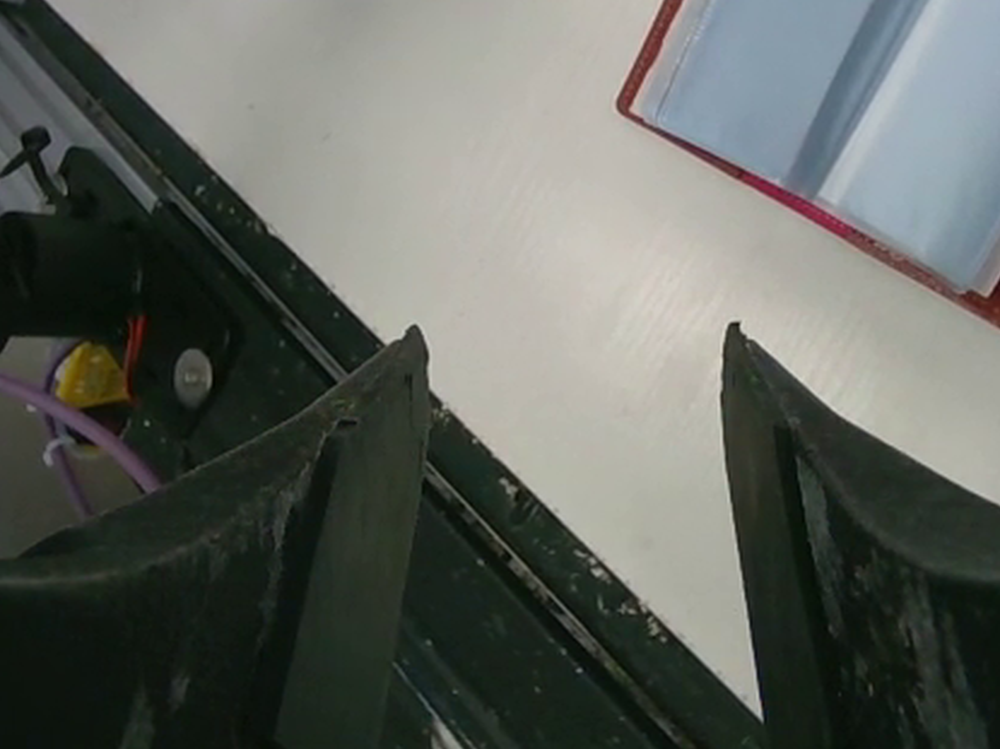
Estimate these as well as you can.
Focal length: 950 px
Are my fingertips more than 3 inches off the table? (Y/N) Y
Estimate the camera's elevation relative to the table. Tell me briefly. The lens's height over the table is 11.2 inches.
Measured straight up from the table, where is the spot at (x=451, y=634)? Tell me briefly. Relative to the table, the height of the spot at (x=451, y=634) is 0.0 inches.
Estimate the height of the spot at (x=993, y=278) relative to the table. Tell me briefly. Measured up from the table, the spot at (x=993, y=278) is at 0.6 inches.
